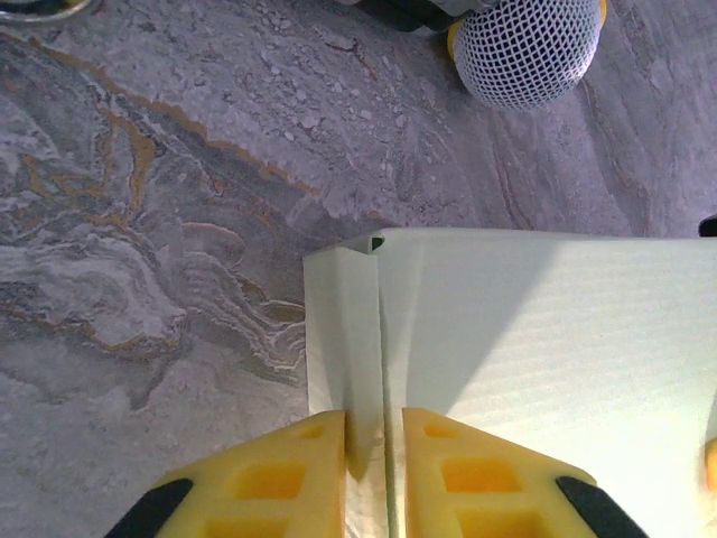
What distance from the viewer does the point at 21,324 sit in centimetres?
8.4

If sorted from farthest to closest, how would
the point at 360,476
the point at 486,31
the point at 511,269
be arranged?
1. the point at 486,31
2. the point at 511,269
3. the point at 360,476

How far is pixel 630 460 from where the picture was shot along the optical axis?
0.443 feet

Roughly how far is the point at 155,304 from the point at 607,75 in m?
0.30

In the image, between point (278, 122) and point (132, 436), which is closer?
point (132, 436)

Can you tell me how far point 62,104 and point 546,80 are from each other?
14.0 centimetres

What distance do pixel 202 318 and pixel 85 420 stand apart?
3.1 cm

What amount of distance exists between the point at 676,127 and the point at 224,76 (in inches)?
15.67

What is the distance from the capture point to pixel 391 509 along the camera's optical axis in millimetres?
89

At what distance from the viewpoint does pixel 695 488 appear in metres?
0.15

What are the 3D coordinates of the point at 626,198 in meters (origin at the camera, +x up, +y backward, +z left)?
(0.047, -0.287, -0.173)

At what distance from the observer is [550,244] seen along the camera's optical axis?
117 millimetres

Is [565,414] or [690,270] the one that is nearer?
[565,414]

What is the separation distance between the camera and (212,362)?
10.8cm

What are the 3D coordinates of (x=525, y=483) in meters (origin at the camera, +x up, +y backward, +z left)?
(-0.030, -0.061, -0.023)

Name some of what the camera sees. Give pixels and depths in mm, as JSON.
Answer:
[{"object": "card", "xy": [538, 337], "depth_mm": 114}]

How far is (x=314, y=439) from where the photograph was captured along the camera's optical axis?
0.249 ft

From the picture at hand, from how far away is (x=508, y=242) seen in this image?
0.364 ft
